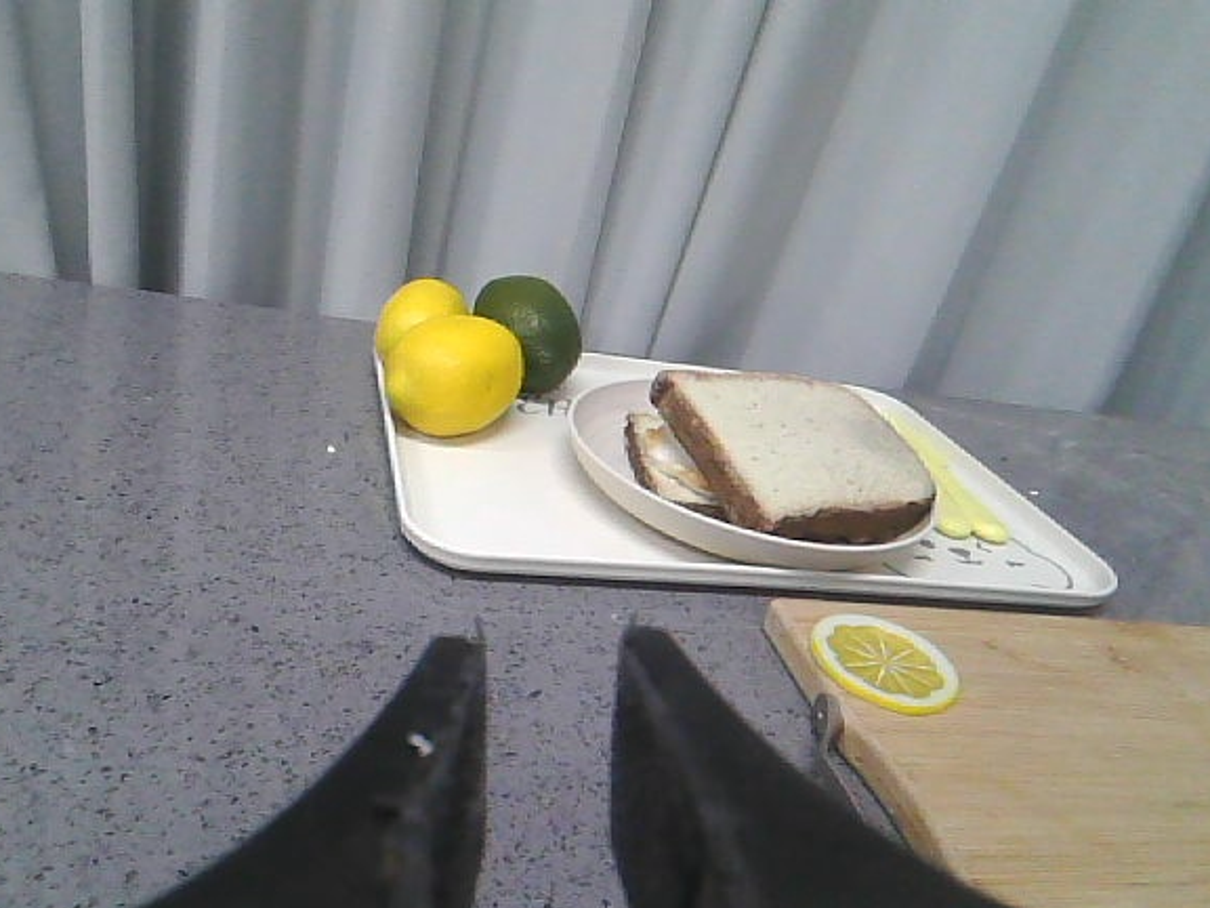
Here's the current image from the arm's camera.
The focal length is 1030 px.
1. Imagine sliding the bread @ 799,457 to where the lime @ 528,305 is: how far left/right, up/down and forward/back does it go, by the camera's axes? I need it in cm.
13.7 centimetres left; 8.9 centimetres up; 9.3 centimetres forward
2. Getting the lemon @ 452,373 to the bread @ 799,457 means moving it which way on screen, right or left?
right
3. In the wrist camera image, does the round white plate @ 597,415 need to be moved right or left to be at the bread @ 799,457?
right
